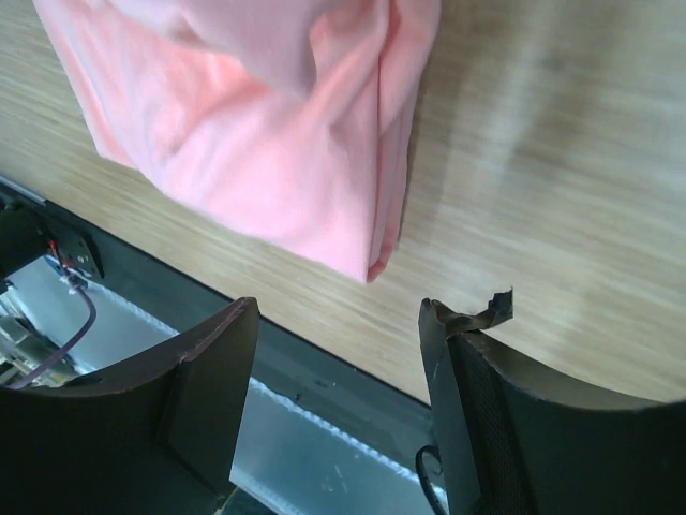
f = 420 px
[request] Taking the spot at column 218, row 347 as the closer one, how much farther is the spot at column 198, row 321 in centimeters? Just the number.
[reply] 32.3
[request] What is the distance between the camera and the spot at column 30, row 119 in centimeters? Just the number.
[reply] 36.3
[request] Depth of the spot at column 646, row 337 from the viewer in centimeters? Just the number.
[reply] 19.2
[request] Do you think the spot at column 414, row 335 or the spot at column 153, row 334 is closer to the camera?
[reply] spot at column 414, row 335
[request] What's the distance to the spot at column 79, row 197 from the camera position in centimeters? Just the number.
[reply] 40.8
